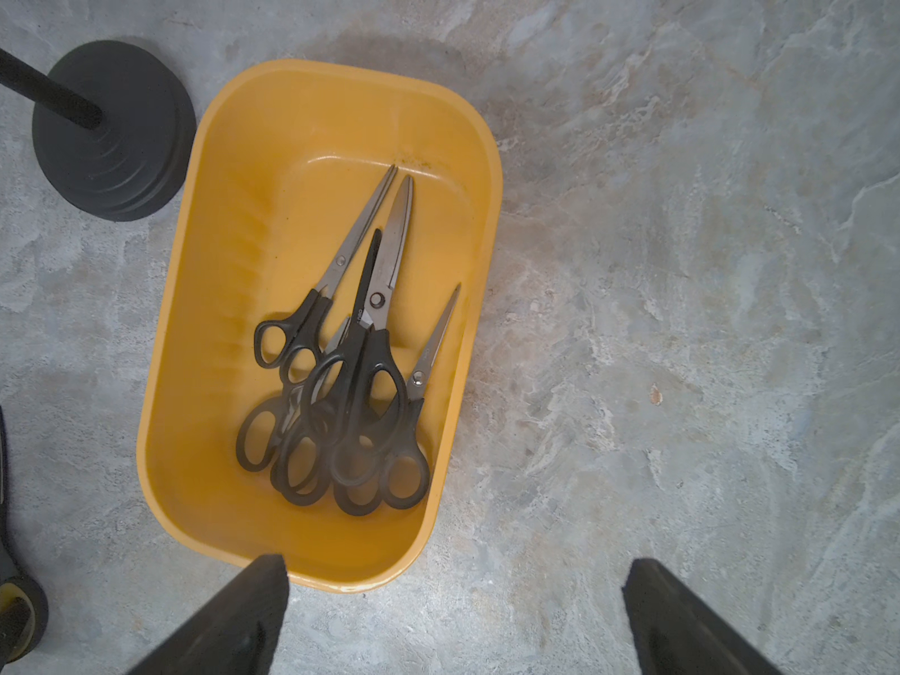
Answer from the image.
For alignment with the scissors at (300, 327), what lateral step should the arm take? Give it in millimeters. For the scissors at (300, 327): 107 mm left.
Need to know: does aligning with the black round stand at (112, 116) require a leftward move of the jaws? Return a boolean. true
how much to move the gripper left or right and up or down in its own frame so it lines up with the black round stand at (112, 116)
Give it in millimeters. The gripper should go 237 mm left and 110 mm up.
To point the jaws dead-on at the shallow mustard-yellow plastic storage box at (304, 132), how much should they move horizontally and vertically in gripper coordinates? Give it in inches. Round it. Shift 4 in left and 4 in up.
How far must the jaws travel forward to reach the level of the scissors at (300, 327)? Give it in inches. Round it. Still 7 in.
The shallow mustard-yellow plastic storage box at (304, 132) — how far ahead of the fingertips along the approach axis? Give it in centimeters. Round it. 21 cm in the pointing direction.
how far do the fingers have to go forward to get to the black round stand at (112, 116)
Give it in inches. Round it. Around 9 in forward.
